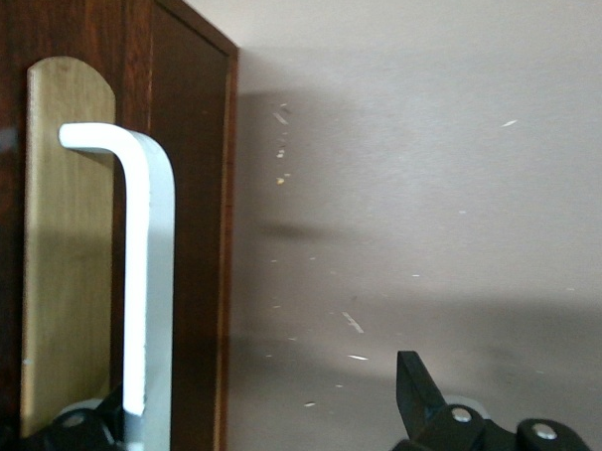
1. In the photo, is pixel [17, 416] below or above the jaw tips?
below
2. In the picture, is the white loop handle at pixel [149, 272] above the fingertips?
yes
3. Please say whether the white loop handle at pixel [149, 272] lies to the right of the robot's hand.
no
